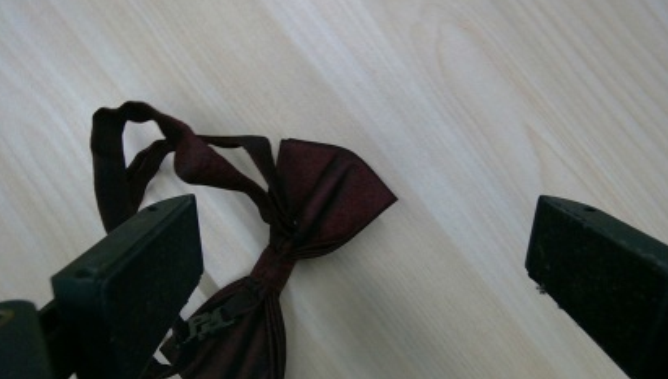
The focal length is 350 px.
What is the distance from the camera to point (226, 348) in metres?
0.146

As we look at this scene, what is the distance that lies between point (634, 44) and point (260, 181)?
0.217 metres

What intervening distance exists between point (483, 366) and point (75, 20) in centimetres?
26.1

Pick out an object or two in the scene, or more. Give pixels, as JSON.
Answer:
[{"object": "bow tie", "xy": [303, 236]}]

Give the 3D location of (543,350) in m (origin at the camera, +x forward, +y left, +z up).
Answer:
(0.174, -0.104, -0.079)

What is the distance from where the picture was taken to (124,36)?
0.171 m

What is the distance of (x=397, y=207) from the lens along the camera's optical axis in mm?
175

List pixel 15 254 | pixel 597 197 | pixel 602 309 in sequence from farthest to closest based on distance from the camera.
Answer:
pixel 597 197 → pixel 15 254 → pixel 602 309

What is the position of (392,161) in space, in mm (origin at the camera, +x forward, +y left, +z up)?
(176, -29, 14)

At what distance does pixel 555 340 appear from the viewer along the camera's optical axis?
0.175 metres

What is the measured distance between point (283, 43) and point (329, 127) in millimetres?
49

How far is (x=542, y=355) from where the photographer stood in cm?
17.4

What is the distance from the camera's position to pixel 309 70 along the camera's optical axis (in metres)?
0.177

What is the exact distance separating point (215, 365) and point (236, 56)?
0.467ft

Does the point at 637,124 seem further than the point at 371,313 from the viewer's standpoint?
Yes

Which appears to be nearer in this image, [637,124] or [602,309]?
[602,309]

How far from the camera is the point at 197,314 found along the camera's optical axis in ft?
0.494

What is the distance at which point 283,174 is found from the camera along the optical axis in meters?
0.159
